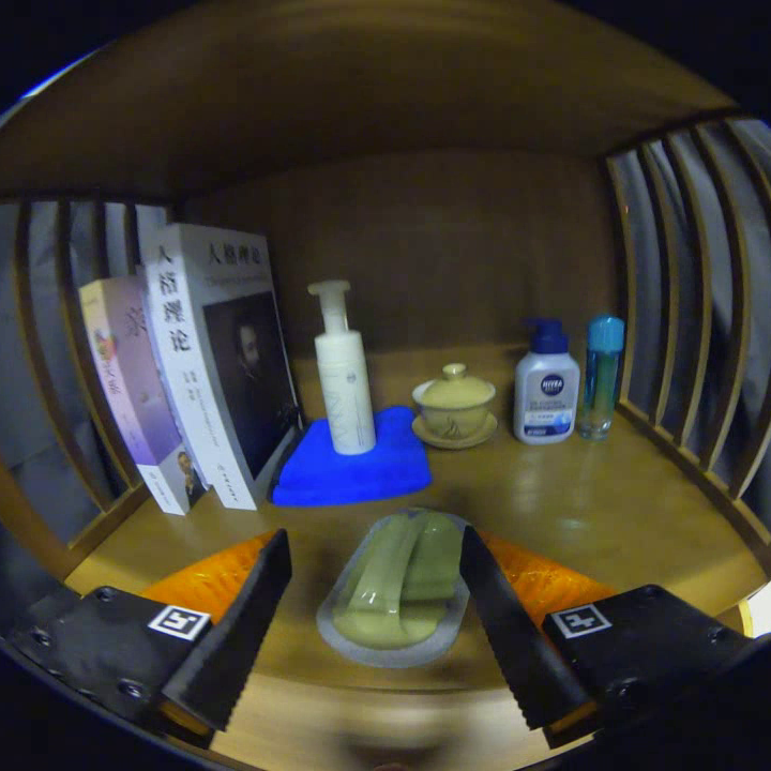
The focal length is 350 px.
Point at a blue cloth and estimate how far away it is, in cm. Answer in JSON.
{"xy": [323, 478], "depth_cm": 29.0}
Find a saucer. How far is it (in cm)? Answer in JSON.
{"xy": [481, 435], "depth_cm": 33.8}
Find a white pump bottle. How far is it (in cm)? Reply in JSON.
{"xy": [343, 371], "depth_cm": 30.8}
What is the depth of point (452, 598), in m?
0.148
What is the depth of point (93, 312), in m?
0.197
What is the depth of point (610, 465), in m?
0.276
